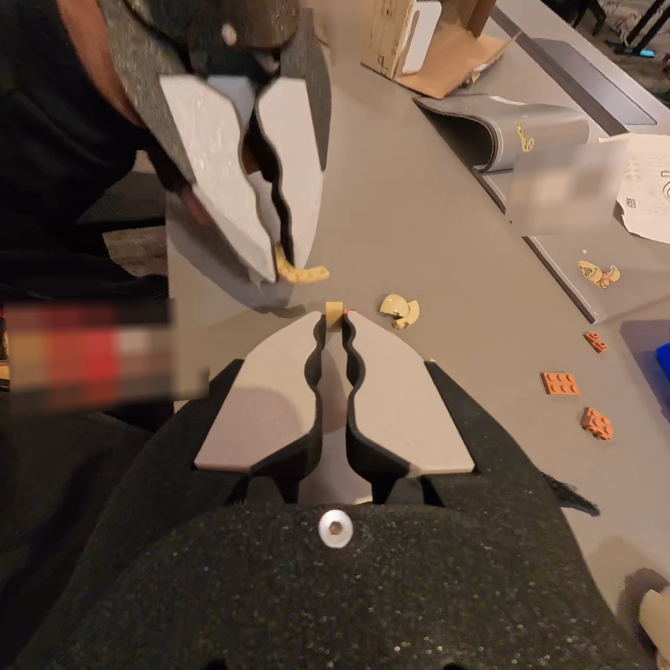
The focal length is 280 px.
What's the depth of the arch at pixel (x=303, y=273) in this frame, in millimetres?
I'd say 151 millimetres.
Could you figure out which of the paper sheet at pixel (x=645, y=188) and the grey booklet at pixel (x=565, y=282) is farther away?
The paper sheet.
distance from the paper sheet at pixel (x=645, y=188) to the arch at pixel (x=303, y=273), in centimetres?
43.2 centimetres
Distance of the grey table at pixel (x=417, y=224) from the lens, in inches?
About 10.2 inches from the camera.
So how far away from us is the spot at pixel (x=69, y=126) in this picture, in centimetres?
It's roughly 17.2 centimetres from the lens.
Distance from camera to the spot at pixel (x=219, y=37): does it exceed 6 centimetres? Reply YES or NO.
YES.
